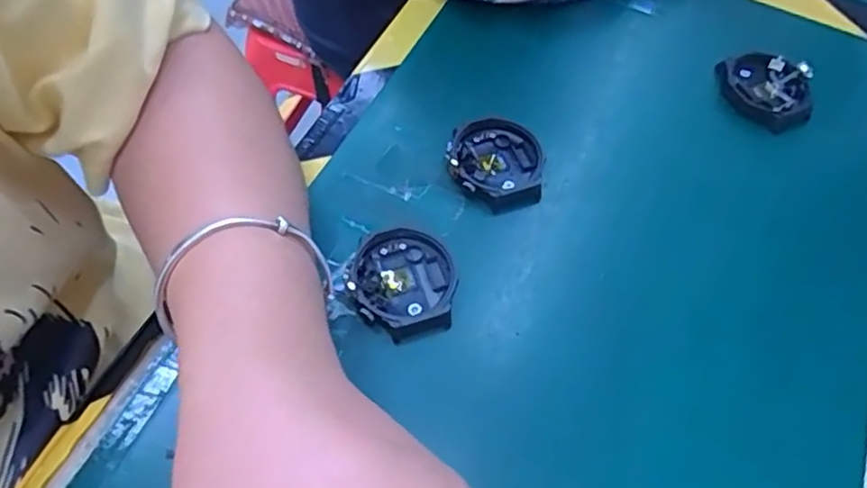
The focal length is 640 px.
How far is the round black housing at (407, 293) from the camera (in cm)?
29.5
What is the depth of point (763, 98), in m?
0.374
